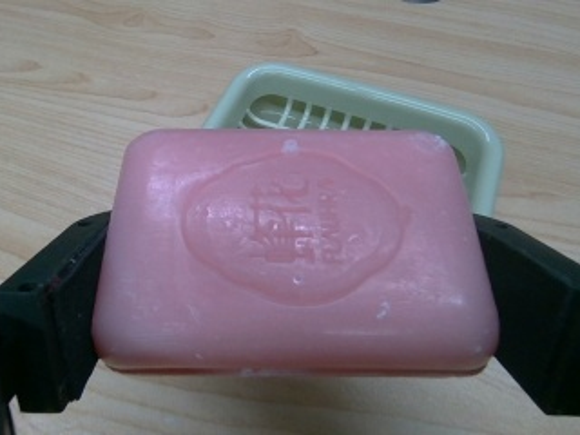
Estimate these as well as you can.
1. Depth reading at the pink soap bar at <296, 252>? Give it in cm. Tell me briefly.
Around 7.3cm.
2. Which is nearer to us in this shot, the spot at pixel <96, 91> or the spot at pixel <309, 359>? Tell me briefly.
Closer: the spot at pixel <309, 359>
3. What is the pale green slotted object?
It looks like a plastic soap dish with slots in its base.
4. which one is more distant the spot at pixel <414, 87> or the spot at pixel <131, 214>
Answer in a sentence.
My answer is the spot at pixel <414, 87>.
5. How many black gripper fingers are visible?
Two fingers.
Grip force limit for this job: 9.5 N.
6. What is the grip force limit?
The grip force limit is 9.5 N.
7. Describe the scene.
A pink bar of soap with an embossed emblem is held between two black gripper fingers. Behind it, a pale green slotted dish sits on a light wood-grain surface.
